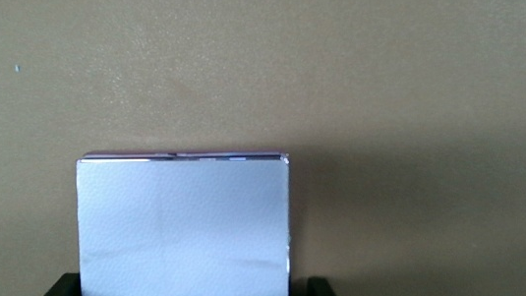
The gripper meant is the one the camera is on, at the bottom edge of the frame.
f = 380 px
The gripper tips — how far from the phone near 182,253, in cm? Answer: 4.2 centimetres
